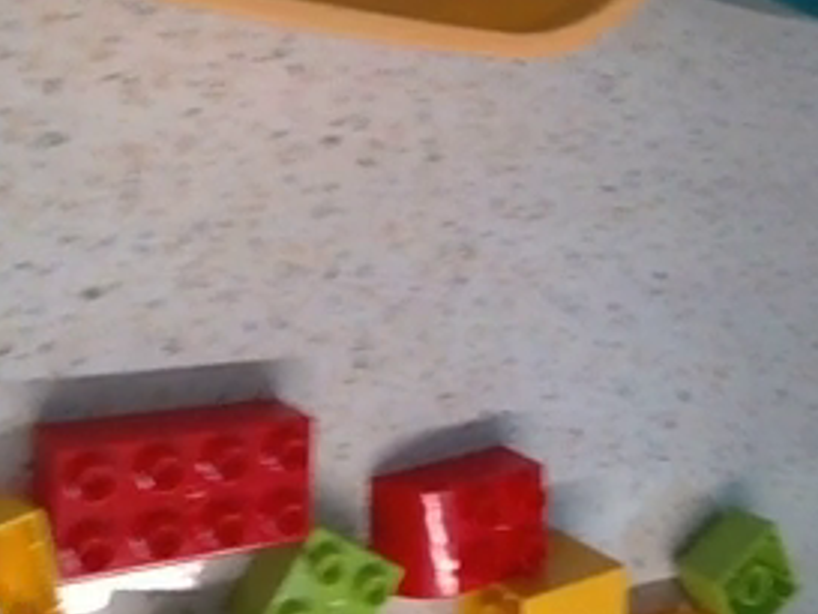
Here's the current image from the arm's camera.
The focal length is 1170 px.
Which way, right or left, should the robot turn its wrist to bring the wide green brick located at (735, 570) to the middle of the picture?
right

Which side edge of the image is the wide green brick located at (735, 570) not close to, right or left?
left

